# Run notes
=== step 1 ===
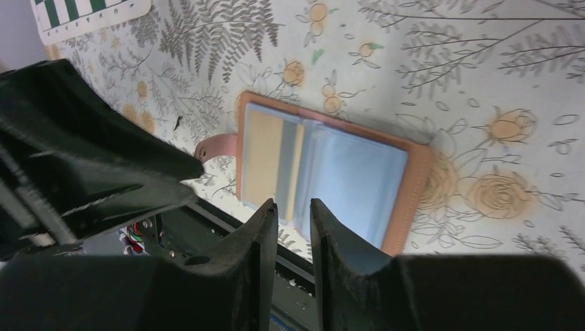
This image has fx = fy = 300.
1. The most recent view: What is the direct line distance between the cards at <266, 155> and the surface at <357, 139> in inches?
3.2 in
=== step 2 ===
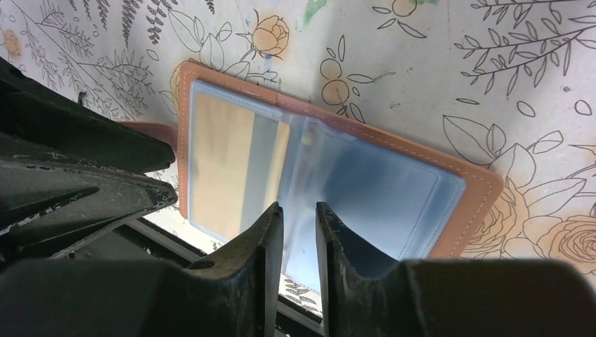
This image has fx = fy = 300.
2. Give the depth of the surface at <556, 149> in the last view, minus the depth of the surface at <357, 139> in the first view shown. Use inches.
-3.4 in
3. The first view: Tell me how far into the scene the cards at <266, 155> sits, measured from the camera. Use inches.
9.6 in
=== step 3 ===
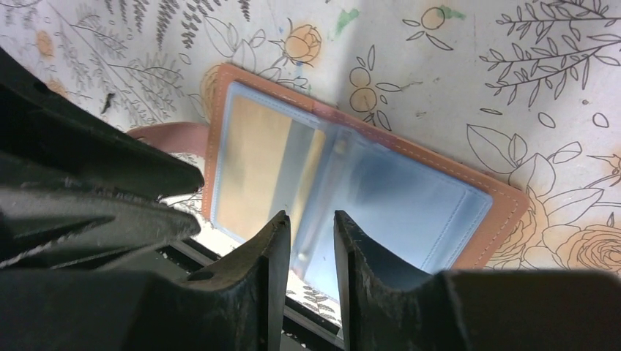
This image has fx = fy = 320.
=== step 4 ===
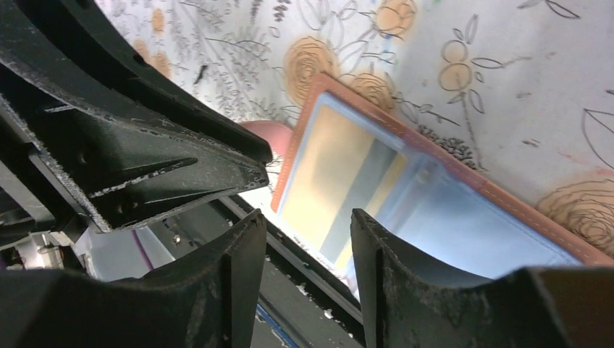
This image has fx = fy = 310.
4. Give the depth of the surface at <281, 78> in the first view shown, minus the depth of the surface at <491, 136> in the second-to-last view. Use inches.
4.0 in
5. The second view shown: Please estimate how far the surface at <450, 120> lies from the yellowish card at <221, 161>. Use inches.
4.4 in
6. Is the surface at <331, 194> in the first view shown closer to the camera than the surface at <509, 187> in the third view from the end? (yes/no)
no
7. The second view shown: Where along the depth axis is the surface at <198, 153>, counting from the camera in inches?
6.7 in
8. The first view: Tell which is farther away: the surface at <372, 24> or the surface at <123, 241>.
the surface at <123, 241>
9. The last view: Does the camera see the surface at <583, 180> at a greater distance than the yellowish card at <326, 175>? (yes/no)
no
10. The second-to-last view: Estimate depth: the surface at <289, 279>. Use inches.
8.1 in
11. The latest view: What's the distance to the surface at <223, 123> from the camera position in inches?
6.3 in
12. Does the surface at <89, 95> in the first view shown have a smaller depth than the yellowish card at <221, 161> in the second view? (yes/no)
no
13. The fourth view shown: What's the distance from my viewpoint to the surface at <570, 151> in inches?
4.4 in
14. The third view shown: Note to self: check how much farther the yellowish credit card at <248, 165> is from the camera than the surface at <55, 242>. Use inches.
2.3 in
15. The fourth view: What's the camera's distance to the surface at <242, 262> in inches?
3.9 in
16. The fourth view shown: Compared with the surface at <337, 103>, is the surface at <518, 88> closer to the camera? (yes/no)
yes
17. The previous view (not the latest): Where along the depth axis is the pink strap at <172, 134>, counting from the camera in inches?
7.5 in
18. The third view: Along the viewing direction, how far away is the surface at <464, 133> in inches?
5.1 in
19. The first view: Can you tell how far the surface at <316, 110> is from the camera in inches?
8.5 in
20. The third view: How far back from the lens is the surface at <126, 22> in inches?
7.6 in
